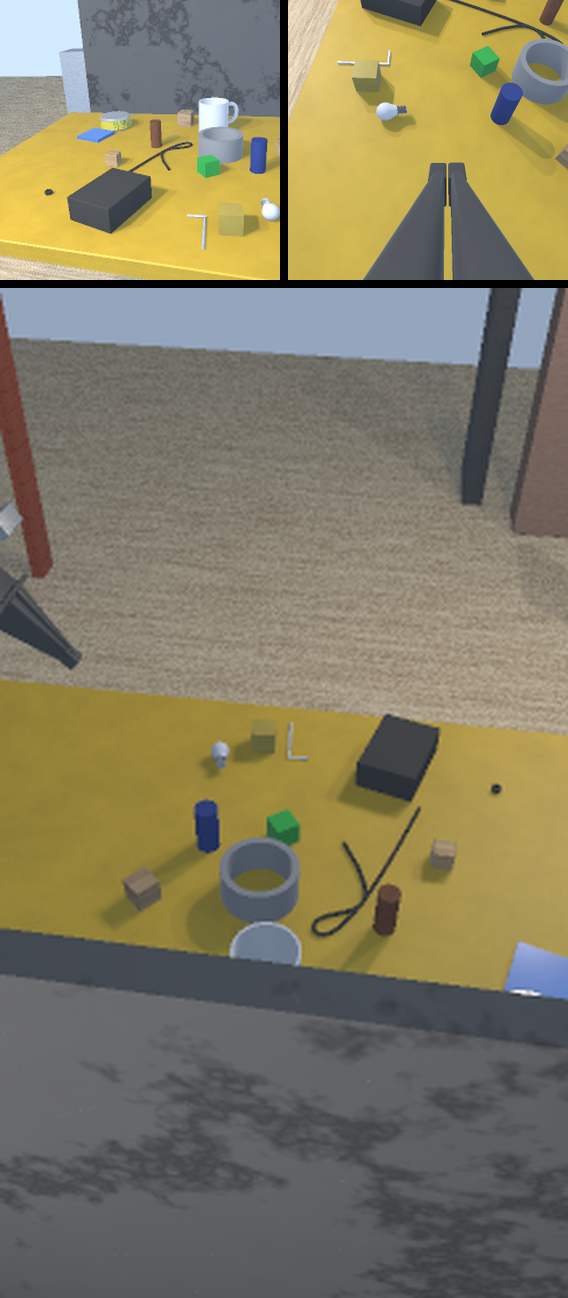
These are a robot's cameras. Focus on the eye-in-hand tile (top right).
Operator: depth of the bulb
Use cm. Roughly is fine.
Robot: 38cm
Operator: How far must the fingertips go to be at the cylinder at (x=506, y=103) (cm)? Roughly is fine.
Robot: 23cm
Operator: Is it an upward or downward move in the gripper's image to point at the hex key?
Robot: up
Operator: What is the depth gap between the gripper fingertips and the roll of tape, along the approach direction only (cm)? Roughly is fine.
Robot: 33cm
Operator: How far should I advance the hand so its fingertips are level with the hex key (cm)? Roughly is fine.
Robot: 31cm
